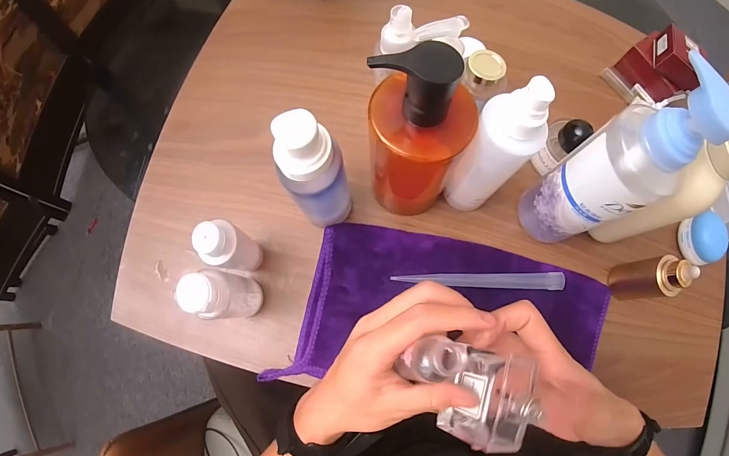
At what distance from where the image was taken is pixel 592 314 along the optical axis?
1.016ft

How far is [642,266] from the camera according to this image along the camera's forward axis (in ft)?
1.044

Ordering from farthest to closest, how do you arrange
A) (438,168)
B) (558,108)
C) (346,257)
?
1. (558,108)
2. (346,257)
3. (438,168)

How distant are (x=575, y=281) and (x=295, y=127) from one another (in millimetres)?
293

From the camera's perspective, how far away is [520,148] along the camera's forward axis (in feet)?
0.679

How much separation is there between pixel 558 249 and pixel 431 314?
19.4 centimetres

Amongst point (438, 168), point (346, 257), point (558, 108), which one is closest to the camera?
point (438, 168)

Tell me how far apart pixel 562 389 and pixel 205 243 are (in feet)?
0.876

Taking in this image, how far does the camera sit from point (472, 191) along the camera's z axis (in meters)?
0.302

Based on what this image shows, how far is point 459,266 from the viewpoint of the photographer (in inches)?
12.83

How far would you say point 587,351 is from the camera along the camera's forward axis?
1.001 feet

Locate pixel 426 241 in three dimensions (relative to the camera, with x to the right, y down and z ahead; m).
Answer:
(0.055, 0.012, 0.331)

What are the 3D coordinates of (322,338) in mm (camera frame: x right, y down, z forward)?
(-39, 97, 319)

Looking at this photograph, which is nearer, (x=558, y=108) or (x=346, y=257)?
(x=346, y=257)

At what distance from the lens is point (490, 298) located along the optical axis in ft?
1.063

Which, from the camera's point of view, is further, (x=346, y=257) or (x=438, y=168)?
(x=346, y=257)

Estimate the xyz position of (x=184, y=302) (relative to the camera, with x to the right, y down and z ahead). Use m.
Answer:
(-0.122, 0.046, 0.226)

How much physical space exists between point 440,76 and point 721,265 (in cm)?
47.4

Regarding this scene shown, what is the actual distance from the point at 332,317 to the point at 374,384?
0.320 ft

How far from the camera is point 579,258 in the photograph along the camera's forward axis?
0.329m

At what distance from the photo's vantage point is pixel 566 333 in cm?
31.0

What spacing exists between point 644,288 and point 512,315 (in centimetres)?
22.0
